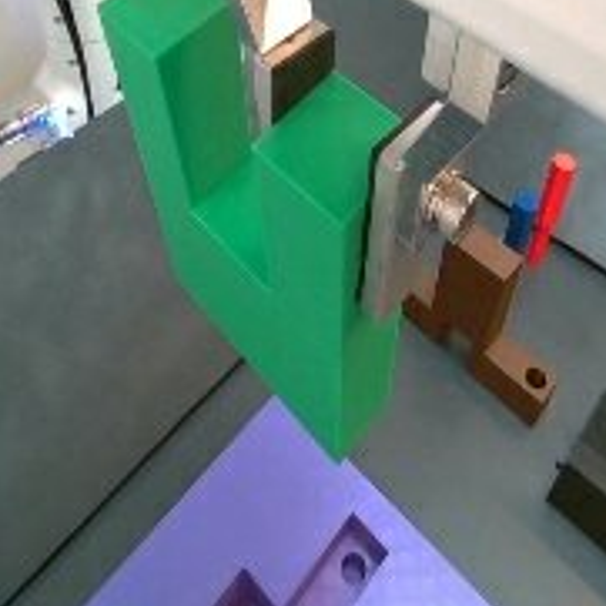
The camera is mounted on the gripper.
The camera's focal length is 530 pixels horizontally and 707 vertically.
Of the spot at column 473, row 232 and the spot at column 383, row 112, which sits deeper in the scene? the spot at column 473, row 232
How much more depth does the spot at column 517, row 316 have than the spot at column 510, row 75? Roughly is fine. 0.44 meters
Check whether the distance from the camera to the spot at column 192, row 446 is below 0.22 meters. nope
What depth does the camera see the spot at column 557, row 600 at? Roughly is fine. 0.39 meters
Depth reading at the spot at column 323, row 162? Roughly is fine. 0.13 meters
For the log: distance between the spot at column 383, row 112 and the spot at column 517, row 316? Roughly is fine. 0.46 meters
